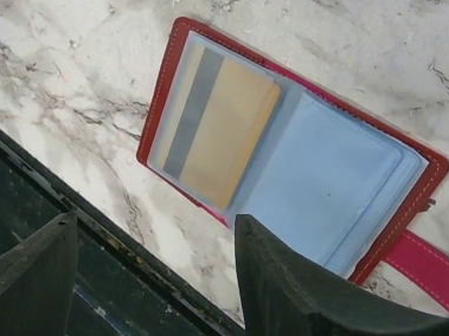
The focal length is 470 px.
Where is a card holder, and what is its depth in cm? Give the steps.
Location: (249, 140)
Edge pixels: (156, 91), (403, 228)
Span in pixels = sqrt((403 - 156)**2 + (228 - 91)**2) = 282 px
True span ~ 15.7 cm
Depth = focal length * true span / span in pixels = 470 * 15.7 / 282 = 26.2 cm
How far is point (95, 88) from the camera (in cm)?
33.2
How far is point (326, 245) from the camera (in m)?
0.244
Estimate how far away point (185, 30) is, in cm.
26.3
